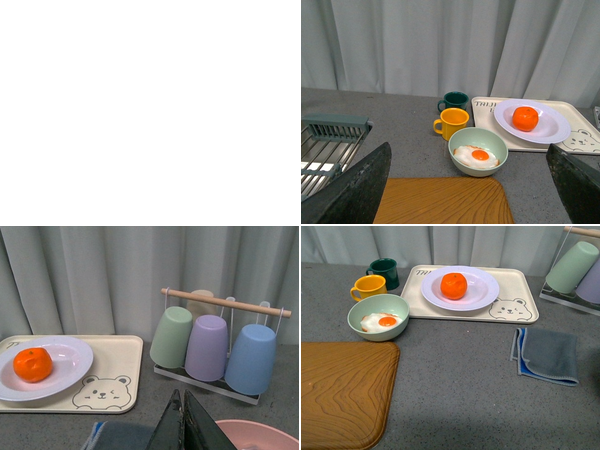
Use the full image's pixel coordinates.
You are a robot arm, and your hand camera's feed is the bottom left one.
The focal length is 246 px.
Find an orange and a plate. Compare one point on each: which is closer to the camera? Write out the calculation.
Orange: pixel (33, 364), depth ~ 50.4 cm
Plate: pixel (71, 360), depth ~ 59.1 cm
Depths: 50.4 < 59.1
Closer to the camera: orange
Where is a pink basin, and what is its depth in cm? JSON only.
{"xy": [278, 449], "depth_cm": 30.5}
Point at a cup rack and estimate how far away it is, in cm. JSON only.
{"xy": [233, 303], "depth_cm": 47.9}
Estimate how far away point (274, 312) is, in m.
0.43
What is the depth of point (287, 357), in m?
0.62
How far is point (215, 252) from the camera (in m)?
0.55
